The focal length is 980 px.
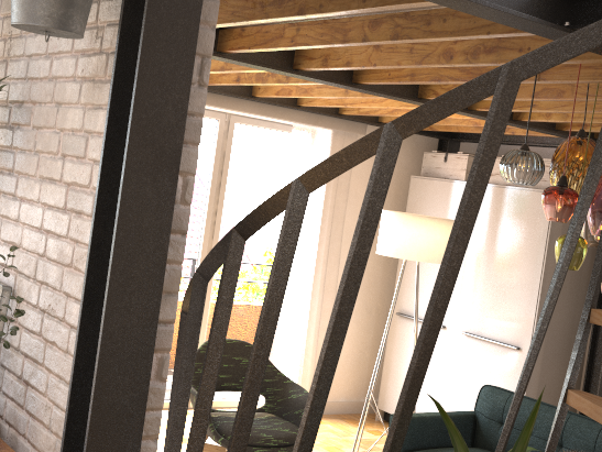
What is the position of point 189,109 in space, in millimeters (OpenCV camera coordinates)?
(-263, -276, 2313)

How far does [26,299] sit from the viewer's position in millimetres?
2800

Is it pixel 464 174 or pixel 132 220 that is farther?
pixel 464 174

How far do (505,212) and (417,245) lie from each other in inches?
51.0

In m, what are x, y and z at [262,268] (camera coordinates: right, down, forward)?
(-0.30, 0.34, 7.65)

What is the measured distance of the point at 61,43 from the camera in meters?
2.77

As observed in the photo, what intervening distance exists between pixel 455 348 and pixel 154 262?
531 centimetres

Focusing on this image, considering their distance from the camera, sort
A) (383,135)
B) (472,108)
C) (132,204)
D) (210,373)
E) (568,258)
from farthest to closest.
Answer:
(472,108)
(210,373)
(132,204)
(383,135)
(568,258)

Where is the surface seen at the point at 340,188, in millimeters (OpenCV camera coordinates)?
(313, -295, 7668)

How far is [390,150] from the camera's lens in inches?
74.7

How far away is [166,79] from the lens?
84.5 inches

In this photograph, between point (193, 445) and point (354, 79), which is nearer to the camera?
point (193, 445)

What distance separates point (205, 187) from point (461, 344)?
2227mm

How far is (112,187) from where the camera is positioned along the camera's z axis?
2240 millimetres

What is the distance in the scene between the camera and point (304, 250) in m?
7.47

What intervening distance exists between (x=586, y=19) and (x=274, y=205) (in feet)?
4.34

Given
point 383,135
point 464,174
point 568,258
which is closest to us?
point 568,258

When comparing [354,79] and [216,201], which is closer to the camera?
[354,79]

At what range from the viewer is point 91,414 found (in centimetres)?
214

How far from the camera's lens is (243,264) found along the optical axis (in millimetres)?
7543

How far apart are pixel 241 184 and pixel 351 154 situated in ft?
18.1

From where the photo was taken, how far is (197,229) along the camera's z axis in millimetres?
7283

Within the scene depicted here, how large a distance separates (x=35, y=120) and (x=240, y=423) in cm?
123
